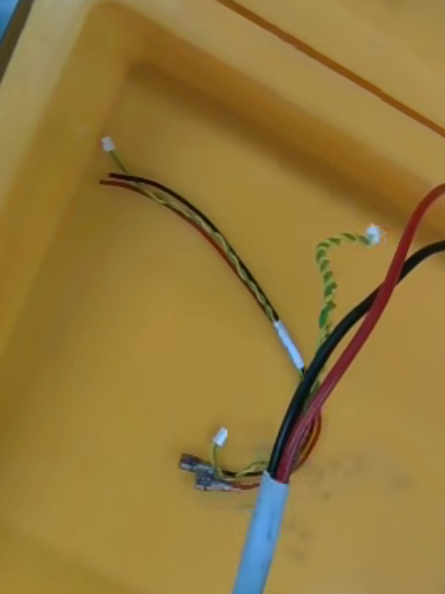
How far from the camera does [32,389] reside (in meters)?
0.295

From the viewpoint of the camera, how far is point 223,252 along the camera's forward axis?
28.0 cm

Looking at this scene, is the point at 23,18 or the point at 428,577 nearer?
the point at 23,18

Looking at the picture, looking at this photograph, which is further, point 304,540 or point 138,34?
point 304,540

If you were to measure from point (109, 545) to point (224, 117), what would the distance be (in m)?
0.209

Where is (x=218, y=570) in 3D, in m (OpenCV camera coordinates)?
(-0.002, 0.137, 0.305)

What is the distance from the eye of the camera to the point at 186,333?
0.943ft

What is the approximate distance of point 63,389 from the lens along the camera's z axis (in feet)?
0.964

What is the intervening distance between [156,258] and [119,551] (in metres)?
0.147

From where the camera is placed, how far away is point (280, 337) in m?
0.282

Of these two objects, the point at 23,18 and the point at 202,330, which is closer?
the point at 23,18

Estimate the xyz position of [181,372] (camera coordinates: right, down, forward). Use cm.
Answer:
(-1.9, 3.5, 29.0)

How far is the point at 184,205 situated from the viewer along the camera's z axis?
27.9 cm

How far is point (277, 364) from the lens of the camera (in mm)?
288

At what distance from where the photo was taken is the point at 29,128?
21.4 centimetres

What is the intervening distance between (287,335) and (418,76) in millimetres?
120

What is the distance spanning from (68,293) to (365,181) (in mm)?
139

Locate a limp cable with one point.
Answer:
[367, 325]
